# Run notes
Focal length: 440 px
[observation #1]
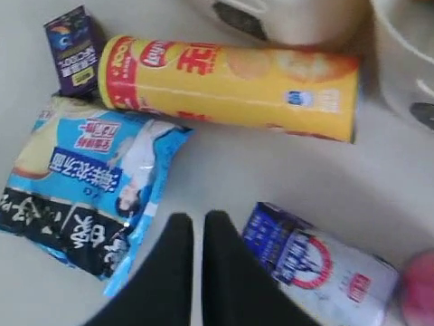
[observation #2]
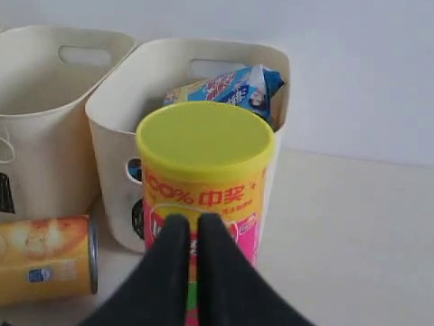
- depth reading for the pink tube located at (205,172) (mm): 200
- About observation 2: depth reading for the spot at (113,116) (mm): 443
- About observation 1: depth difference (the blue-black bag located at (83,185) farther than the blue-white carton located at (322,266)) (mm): 65
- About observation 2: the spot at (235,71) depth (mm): 563
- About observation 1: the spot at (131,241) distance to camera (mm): 357
